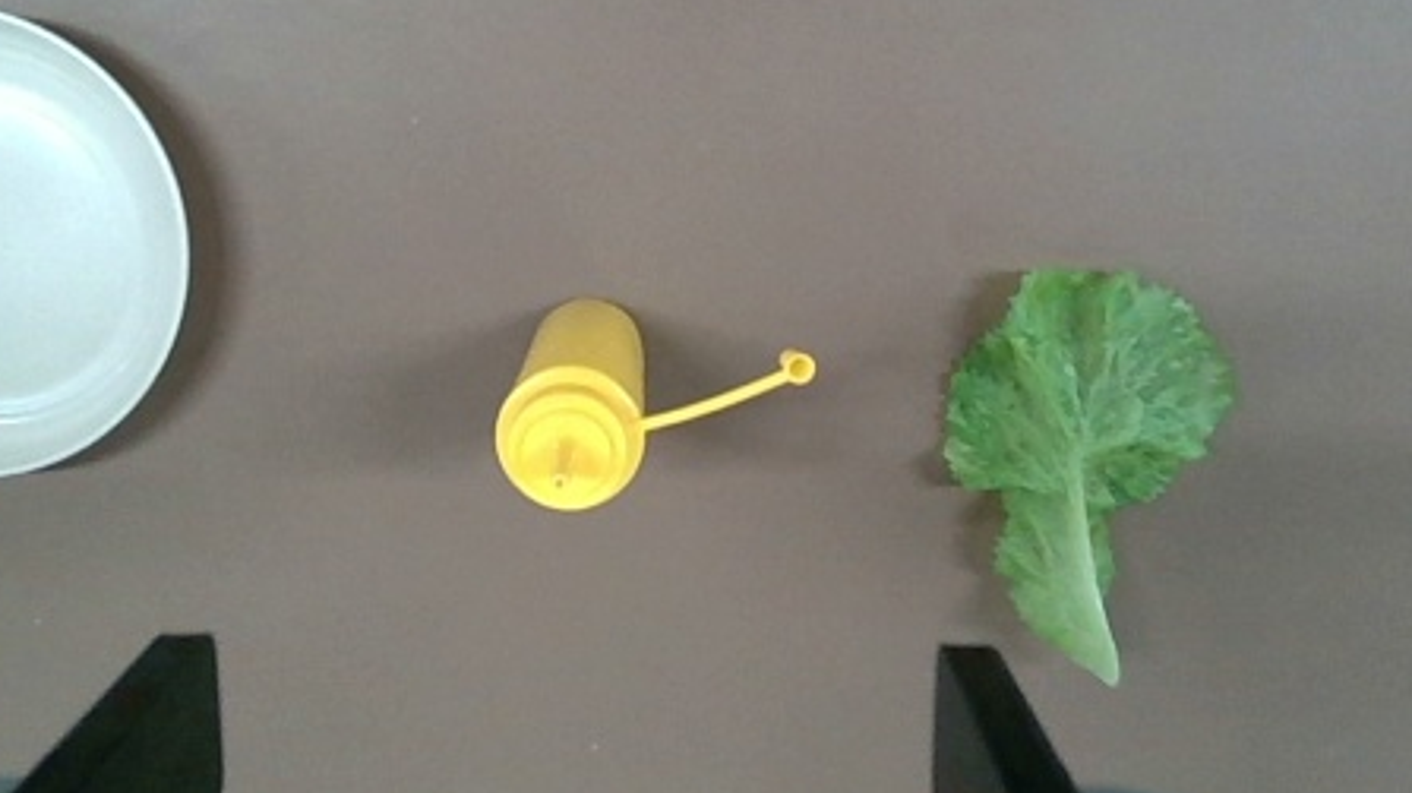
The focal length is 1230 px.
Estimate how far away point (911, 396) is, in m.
0.532
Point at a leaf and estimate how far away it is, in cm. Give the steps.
Position in the image: (1085, 412)
Edges: (1007, 595), (1138, 276)
Apparent size = sqrt((1138 - 1007)^2 + (595 - 276)^2) = 345 px
Actual size: about 14.7 cm
Depth = focal length * actual size / apparent size = 1230 * 14.7 / 345 = 52.4 cm
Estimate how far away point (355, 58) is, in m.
0.515
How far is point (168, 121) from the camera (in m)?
0.520
